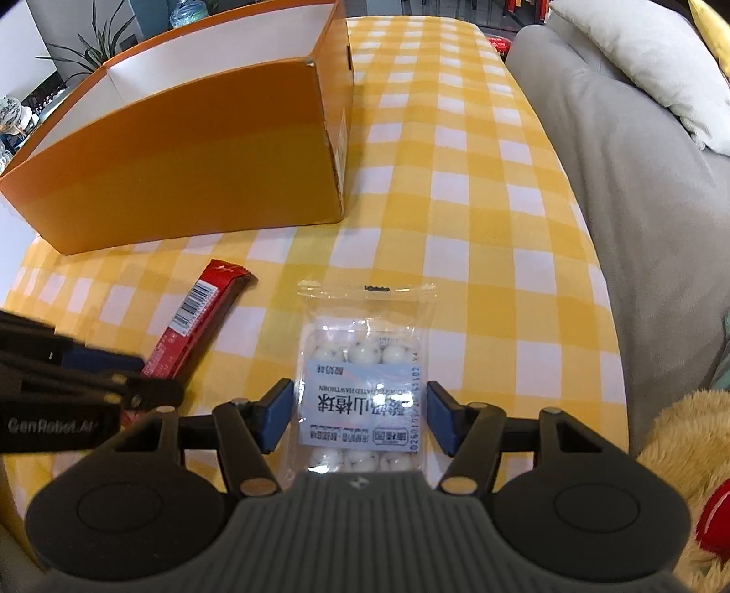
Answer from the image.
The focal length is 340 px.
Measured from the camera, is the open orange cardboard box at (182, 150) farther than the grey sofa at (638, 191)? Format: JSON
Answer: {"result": false}
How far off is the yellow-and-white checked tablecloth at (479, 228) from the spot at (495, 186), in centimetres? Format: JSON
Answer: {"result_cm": 4.6}
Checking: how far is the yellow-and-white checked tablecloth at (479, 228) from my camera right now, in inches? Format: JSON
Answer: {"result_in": 8.0}
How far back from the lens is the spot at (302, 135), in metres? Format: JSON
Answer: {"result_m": 0.156}
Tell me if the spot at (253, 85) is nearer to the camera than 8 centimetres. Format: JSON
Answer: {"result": false}
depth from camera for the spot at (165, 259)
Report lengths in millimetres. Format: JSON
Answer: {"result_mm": 218}
